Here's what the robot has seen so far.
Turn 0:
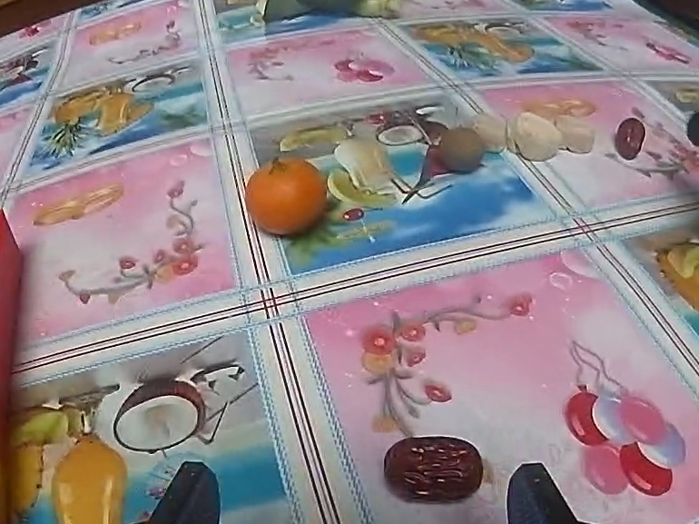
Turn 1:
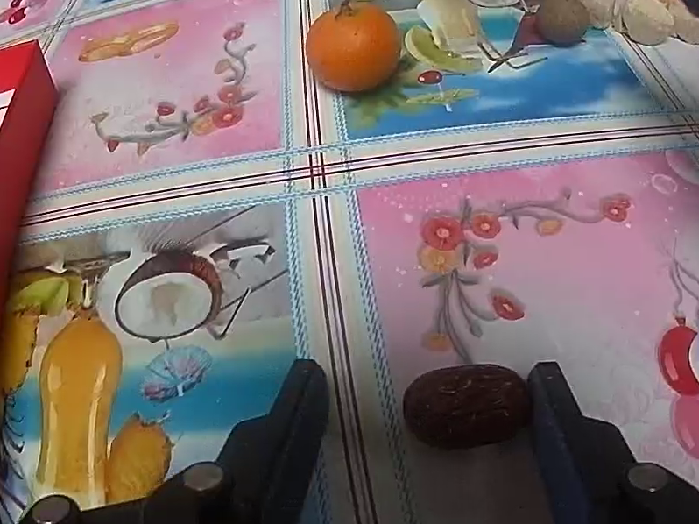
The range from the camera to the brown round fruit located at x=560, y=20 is 21.1 centimetres.
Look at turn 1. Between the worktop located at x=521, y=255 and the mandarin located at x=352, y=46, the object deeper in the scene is the mandarin.
